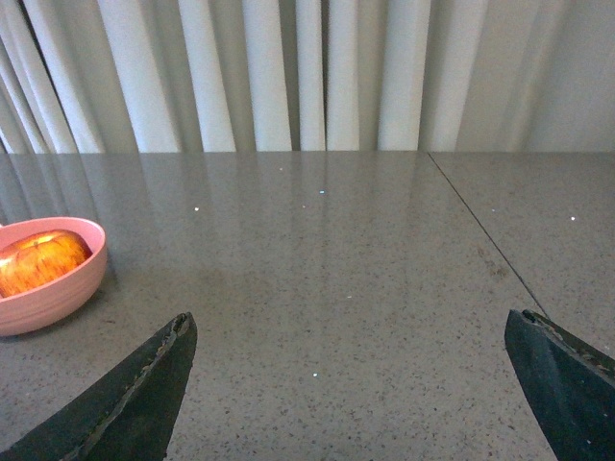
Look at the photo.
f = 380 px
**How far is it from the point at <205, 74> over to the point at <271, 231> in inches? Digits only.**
13.5

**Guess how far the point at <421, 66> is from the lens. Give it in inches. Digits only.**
24.8

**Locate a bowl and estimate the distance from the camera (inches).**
<54, 289>, 11.4 in

